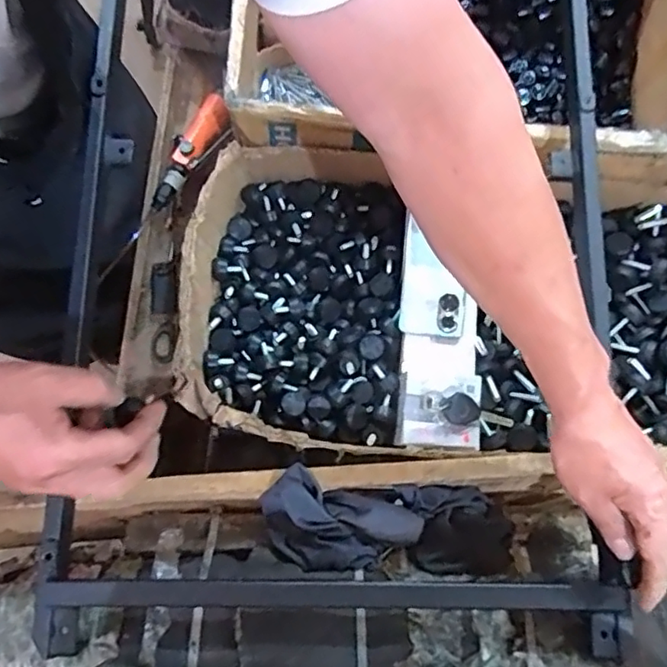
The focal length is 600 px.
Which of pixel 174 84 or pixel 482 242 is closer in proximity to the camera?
pixel 482 242

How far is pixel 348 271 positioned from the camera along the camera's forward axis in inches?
29.16

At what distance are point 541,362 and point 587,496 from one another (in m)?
0.115

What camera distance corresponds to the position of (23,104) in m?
0.399

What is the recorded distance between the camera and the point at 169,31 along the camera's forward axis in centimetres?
82.0

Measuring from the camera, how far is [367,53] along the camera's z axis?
0.336m

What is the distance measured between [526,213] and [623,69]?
0.555 meters

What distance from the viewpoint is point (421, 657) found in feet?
1.677

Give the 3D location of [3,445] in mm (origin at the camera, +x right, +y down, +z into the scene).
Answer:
(-211, 72, 385)

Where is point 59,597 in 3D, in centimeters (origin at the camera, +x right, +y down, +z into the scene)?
(-22.2, 21.5, 48.8)

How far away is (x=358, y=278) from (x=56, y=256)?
1.110 ft

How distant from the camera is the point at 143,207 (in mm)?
800

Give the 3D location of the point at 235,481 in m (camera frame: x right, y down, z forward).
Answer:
(-0.093, 0.140, 0.569)

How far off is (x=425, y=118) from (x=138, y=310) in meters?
0.539

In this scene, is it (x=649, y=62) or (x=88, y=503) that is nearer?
(x=88, y=503)

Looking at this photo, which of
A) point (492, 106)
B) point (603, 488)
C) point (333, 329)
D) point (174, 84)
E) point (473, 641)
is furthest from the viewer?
point (174, 84)

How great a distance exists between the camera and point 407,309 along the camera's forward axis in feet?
2.301

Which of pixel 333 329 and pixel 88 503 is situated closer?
pixel 88 503

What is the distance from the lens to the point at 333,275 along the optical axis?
74.4 cm

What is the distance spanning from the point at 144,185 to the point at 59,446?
0.497 meters

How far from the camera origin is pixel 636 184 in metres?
0.676

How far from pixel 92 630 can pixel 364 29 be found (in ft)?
1.679

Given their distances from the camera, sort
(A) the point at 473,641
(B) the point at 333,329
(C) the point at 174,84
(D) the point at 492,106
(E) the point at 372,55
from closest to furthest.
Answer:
1. (E) the point at 372,55
2. (D) the point at 492,106
3. (A) the point at 473,641
4. (B) the point at 333,329
5. (C) the point at 174,84
